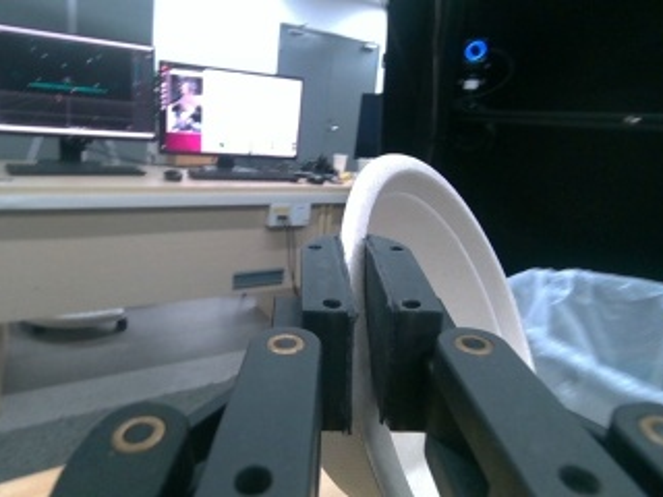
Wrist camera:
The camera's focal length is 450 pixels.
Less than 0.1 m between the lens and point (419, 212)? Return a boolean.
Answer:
False
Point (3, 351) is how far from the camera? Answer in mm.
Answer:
1585 mm.
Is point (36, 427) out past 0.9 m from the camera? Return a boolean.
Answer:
True
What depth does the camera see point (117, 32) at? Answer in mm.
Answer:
1861 mm.
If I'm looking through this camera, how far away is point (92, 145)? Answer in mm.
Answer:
1820 mm.
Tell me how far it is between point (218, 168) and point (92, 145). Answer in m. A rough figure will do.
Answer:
0.53 m.
